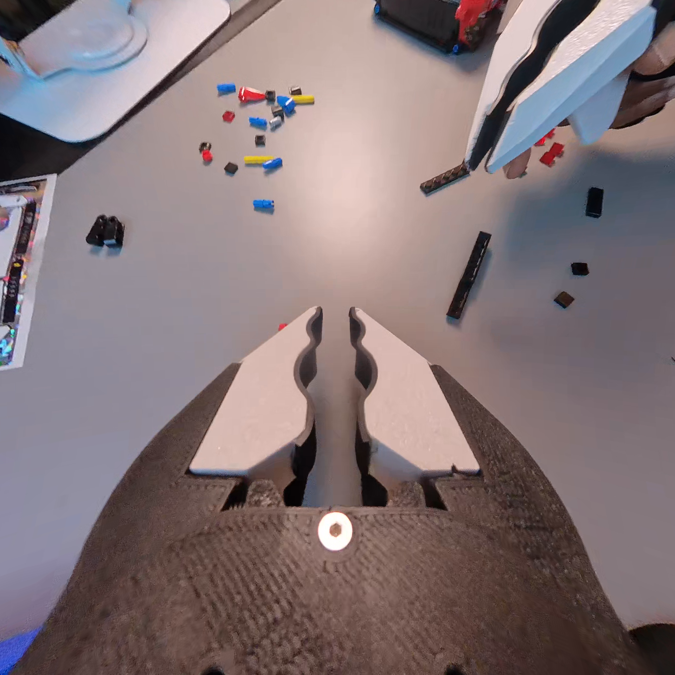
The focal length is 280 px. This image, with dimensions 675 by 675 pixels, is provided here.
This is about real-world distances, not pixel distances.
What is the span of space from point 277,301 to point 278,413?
0.394ft

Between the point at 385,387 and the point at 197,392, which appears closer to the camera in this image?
the point at 385,387

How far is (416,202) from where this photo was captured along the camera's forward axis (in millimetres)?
208

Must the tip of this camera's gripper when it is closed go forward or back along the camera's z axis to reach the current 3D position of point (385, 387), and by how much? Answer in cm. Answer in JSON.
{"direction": "back", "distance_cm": 6.6}

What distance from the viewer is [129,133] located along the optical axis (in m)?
0.242

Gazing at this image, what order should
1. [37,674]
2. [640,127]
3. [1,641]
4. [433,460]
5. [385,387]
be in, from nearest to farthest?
[37,674] < [433,460] < [385,387] < [1,641] < [640,127]

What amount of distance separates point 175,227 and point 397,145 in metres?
0.183

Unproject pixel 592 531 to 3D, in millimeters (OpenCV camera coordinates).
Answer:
(125, 95, 139)

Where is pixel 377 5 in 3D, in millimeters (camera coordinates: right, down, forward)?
(39, -325, 277)

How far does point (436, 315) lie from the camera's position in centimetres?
17.9

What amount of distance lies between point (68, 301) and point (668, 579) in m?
0.367

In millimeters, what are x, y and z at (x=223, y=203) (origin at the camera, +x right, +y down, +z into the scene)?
(-86, -101, 214)

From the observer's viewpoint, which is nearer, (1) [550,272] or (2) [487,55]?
(1) [550,272]

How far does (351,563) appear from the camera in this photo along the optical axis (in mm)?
46

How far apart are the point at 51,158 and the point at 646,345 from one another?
0.451 m

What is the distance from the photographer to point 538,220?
199mm

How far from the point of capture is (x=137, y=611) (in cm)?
4.1

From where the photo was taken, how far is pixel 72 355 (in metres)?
0.178

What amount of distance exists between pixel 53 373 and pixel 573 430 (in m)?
0.306

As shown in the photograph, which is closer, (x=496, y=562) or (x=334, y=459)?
(x=496, y=562)

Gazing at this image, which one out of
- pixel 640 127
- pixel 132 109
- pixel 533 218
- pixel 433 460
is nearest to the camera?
pixel 433 460

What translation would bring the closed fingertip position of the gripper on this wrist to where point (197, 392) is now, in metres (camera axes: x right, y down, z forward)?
(-0.084, 0.047, 0.016)

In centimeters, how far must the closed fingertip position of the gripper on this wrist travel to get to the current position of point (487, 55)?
29.8

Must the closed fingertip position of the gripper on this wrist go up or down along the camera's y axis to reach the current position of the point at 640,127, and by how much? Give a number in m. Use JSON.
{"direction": "up", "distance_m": 0.150}

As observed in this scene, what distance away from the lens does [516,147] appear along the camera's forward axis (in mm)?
131

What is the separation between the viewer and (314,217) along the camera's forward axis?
0.207m

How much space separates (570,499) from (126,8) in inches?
21.88
